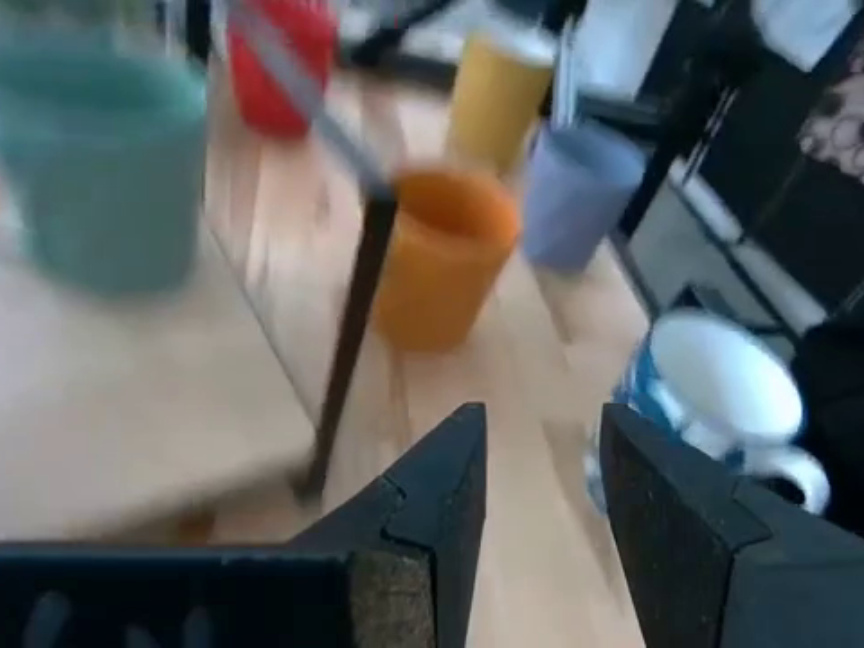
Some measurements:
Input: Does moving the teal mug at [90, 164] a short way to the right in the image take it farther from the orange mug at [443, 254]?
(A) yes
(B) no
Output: (B) no
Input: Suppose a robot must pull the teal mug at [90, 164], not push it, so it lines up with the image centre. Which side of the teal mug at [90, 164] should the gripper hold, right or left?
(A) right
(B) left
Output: (A) right
